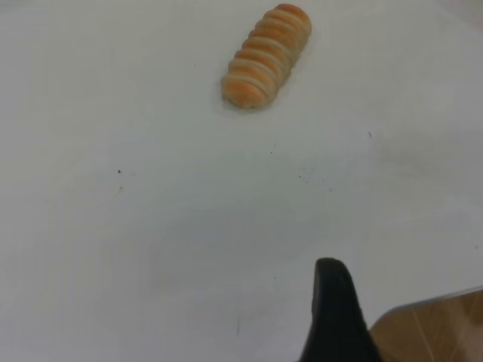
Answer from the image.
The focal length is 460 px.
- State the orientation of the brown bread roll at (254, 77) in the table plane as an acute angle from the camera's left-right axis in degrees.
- Around 62°
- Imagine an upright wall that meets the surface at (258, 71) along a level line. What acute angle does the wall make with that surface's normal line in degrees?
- Around 12°
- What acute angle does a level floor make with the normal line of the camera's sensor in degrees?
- Around 62°
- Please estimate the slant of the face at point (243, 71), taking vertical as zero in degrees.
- Around 76°
